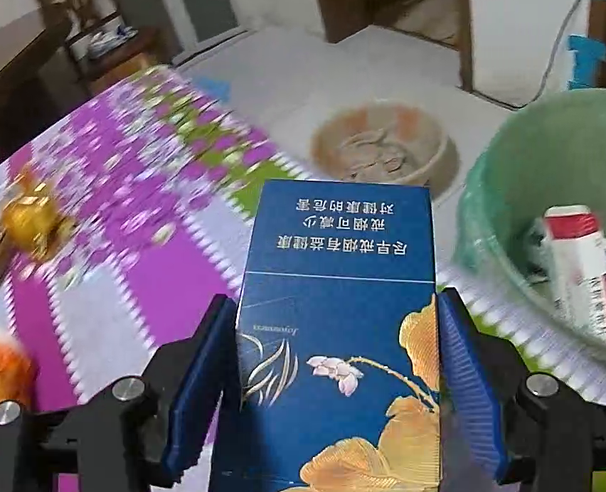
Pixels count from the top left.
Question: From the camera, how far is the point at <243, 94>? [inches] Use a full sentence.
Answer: Seen from the camera, the point at <243, 94> lies at a depth of 75 inches.

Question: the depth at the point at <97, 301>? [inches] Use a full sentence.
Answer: The point at <97, 301> lies at roughly 11 inches from the camera.

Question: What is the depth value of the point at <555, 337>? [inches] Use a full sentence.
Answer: The camera is separated from the point at <555, 337> by 7 inches.

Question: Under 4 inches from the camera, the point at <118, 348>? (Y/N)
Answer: N

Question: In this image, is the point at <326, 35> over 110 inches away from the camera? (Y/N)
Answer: N

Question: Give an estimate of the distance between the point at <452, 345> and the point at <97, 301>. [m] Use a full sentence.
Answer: Going straight from the point at <452, 345> to the point at <97, 301> covers 0.25 meters.

